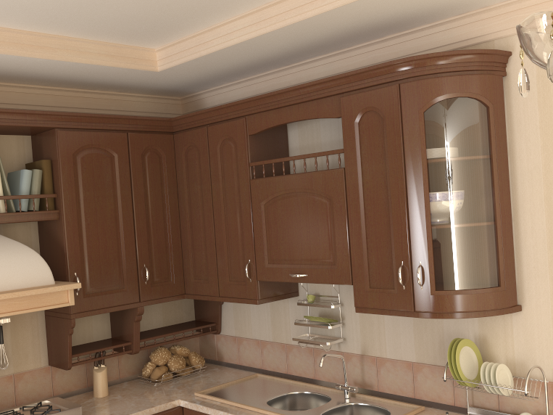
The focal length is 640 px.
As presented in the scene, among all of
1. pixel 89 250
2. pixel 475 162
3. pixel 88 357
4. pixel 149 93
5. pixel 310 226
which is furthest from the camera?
pixel 149 93

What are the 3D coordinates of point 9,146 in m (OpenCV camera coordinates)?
(-1.37, -0.31, 3.28)

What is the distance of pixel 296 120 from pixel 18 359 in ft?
6.11

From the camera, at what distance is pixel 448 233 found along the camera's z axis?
2.51 meters

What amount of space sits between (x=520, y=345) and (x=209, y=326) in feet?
6.17

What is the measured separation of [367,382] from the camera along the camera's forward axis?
313 centimetres

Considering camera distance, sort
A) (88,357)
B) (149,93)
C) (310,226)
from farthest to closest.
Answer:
(149,93)
(88,357)
(310,226)

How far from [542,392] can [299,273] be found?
1121mm

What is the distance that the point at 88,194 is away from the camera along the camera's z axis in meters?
3.25

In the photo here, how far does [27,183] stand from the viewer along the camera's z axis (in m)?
3.10

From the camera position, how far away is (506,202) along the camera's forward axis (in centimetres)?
255

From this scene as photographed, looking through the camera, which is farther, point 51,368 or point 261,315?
point 261,315

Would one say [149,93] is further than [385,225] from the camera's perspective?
Yes

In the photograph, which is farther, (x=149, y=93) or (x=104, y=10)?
(x=149, y=93)

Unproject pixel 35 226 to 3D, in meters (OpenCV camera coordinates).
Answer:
(-1.27, 0.10, 3.35)

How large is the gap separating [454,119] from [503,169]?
0.91 ft

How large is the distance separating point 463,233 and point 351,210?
19.4 inches

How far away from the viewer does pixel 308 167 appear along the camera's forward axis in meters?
3.34

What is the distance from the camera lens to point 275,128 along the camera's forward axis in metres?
3.37

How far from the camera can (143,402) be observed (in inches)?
127

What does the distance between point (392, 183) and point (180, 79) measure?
1.44 metres

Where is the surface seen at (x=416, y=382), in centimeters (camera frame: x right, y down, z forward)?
(64, 80, 293)

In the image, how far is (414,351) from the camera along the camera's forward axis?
9.65ft
